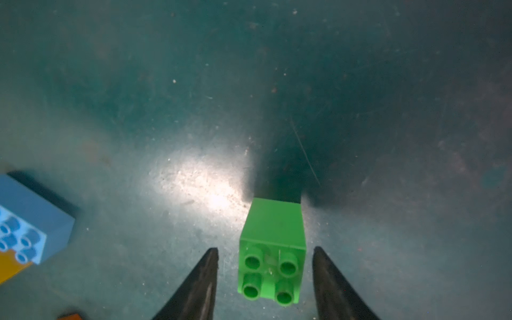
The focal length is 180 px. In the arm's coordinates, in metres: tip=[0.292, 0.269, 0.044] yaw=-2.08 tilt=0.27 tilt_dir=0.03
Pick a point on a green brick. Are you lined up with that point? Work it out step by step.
Green brick: at (272, 221)
Spot straight below the gripper: (261, 259)
Gap right in the picture ≈ 0.006 m
Gap up in the picture ≈ 0.017 m
Picture right, in the arm's axes = (cos(yaw), sin(yaw)) = (cos(-2.08), sin(-2.08)) = (-0.487, -0.873)
Picture up, in the arm's axes = (-sin(yaw), cos(yaw)) = (0.873, -0.487)
Move = gap right × picture right + gap up × picture up = 0.006 × (-0.487, -0.873) + 0.017 × (0.873, -0.487) = (0.012, -0.014) m
Goal = tip + move = (0.292, 0.269) + (0.012, -0.014) = (0.304, 0.255) m
Length of the move = √(0.012² + (-0.014)²) = 0.018 m
Lined up (within 0.02 m)? 0.018 < 0.02, so yes
